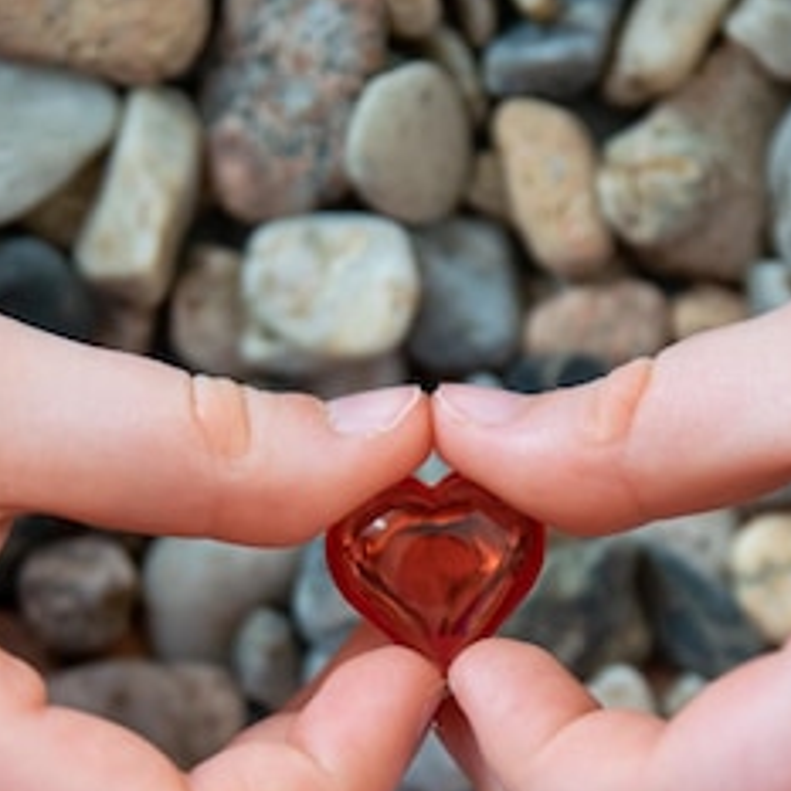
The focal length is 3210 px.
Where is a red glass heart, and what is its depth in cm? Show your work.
Location: (436, 561)
Opposite edges: (327, 561), (544, 561)
Size in the image = 544 − 327 = 217 px
Physical size ≈ 2.8 cm
Distance from the camera = focal length × physical size ÷ size in the image = 3210 × 2.8 ÷ 217 = 41.4 cm
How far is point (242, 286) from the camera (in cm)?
49.8
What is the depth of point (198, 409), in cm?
39.5
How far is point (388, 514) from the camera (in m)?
0.409
